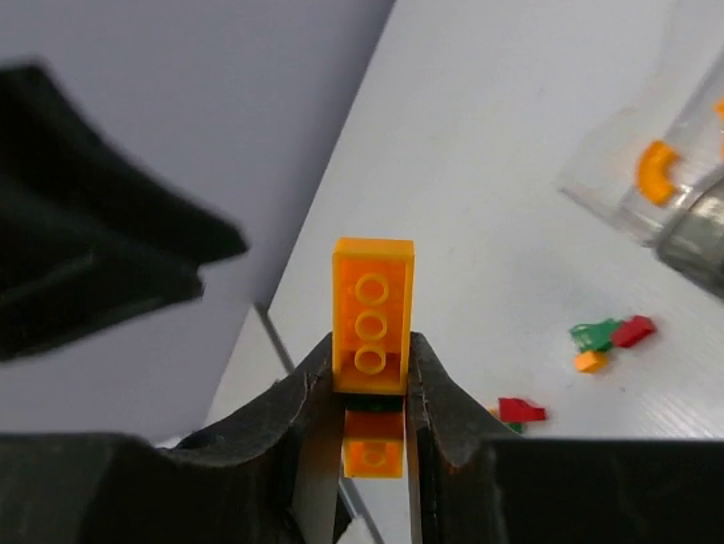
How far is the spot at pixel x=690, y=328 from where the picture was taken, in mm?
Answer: 306 mm
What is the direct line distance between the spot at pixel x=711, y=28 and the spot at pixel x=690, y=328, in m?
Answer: 0.195 m
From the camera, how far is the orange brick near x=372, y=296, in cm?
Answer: 11.0 cm
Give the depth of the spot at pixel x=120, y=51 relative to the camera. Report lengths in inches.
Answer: 23.6 in
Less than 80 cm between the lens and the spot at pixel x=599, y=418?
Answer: yes
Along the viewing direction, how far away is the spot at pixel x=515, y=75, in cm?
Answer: 46.1 cm
